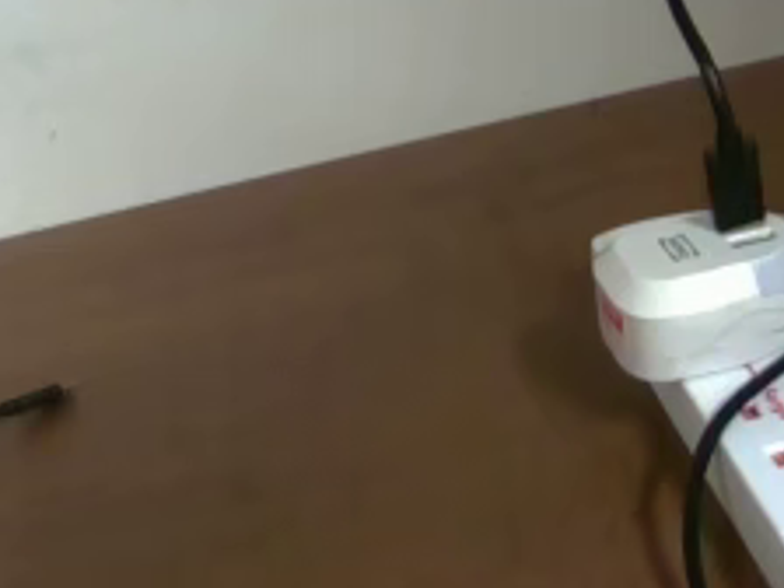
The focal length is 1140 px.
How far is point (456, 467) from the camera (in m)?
0.382
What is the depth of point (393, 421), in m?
0.412
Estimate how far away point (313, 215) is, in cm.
57.4
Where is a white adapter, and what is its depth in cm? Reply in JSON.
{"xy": [712, 299], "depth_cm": 34.0}
